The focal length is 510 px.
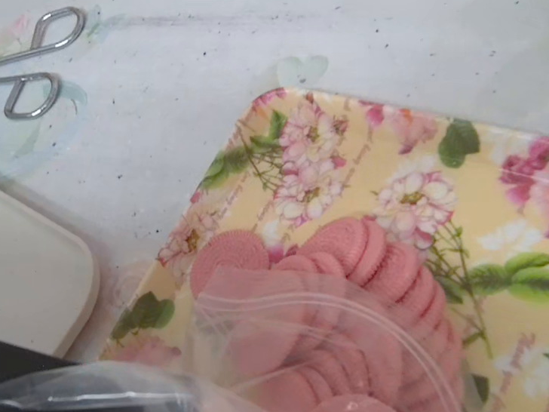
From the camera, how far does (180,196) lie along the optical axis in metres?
0.303

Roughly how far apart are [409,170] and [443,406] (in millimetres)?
118

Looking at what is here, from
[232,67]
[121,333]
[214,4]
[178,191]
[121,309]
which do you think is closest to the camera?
[121,333]

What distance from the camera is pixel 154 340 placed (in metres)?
0.254

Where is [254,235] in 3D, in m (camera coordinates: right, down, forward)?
(-0.011, 0.016, 0.265)

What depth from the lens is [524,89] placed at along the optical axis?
0.265 metres

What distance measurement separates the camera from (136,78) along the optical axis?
373mm

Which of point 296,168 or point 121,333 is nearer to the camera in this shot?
point 121,333

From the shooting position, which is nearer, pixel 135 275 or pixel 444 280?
pixel 444 280

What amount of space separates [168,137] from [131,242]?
7.1 cm

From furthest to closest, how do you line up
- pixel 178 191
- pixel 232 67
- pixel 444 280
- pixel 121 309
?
pixel 232 67 > pixel 178 191 > pixel 121 309 > pixel 444 280

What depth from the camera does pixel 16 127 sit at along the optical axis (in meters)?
0.391

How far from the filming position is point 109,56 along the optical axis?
1.300 ft

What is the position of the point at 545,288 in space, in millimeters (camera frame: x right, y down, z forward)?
(112, 33, 208)

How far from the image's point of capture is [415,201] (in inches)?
9.74

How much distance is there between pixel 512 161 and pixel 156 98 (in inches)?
9.00

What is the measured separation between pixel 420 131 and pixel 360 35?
91 mm

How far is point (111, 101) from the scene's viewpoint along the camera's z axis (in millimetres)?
369

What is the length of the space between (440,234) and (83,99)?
10.80 inches

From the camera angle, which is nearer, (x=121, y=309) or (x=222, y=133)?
(x=121, y=309)

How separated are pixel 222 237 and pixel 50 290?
110mm

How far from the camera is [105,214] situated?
0.315 meters

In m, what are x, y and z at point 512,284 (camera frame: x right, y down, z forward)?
(0.100, 0.032, 0.213)
